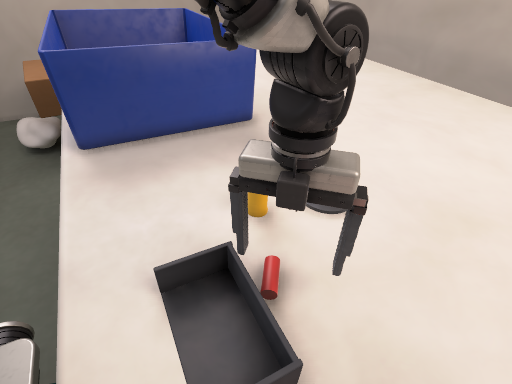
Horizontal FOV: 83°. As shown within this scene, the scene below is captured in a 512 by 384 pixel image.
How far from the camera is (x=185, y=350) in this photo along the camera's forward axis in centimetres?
37.2

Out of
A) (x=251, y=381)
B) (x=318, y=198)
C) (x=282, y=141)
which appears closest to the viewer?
(x=282, y=141)

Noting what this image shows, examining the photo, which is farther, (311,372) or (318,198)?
(311,372)

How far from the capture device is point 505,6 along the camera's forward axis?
1300 mm

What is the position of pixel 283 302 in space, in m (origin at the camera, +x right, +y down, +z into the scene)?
(0.041, 0.165, 0.431)

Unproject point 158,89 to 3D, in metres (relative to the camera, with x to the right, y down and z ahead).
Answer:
(-0.252, -0.265, 0.747)

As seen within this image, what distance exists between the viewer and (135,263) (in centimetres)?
47.7

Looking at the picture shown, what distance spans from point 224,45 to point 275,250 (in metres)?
0.371

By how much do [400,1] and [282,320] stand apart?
202.9 centimetres

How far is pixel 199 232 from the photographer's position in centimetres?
53.8

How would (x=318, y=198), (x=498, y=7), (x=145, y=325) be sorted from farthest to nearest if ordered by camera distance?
(x=498, y=7) > (x=145, y=325) > (x=318, y=198)

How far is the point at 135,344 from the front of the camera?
1.234 ft

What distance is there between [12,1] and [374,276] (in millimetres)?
2953

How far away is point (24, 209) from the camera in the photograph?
161.1 cm

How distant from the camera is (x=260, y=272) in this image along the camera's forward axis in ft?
1.549

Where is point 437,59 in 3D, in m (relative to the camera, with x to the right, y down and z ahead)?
(1.016, -0.742, 1.615)

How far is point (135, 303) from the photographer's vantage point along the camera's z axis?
1.382ft

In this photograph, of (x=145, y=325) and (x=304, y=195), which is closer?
(x=304, y=195)

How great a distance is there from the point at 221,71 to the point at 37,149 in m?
2.006

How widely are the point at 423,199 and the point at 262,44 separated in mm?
587

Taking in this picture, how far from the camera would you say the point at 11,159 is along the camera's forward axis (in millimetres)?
2001

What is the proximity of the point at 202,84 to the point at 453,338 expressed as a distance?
0.761 metres

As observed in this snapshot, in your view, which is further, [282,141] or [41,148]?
[41,148]
